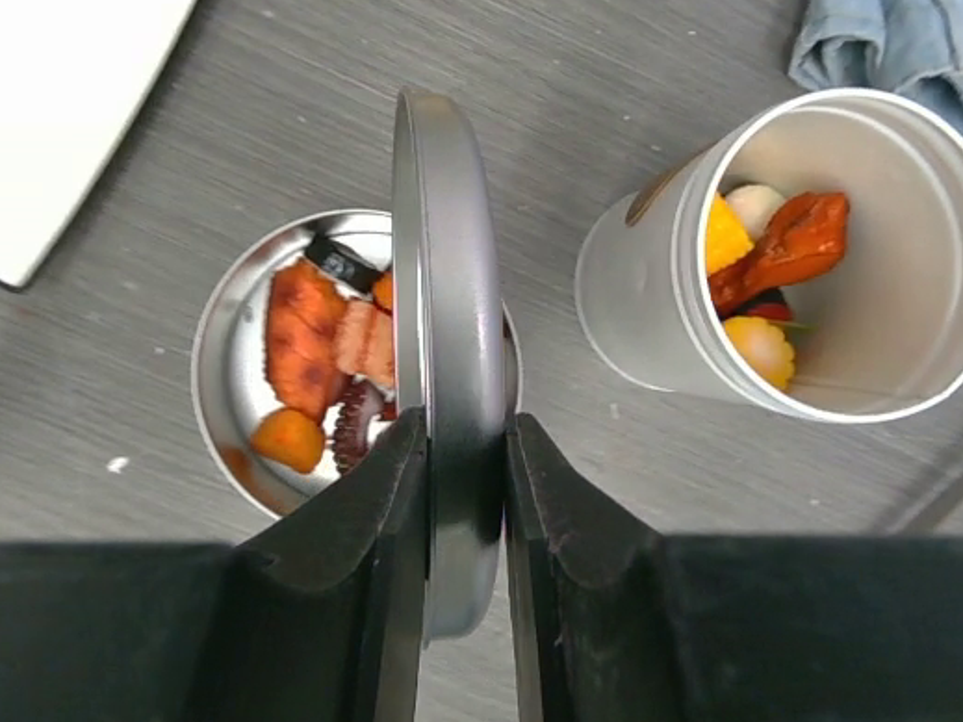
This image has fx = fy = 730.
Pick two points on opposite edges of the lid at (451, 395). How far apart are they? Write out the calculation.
Actual size ≈ 10.4 cm
Endpoints: (440, 96), (460, 633)
Size in the image = √((460 - 440)² + (633 - 96)²) = 537 px
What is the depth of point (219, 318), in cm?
31.0
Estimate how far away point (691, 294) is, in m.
0.226
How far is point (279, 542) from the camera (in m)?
0.080
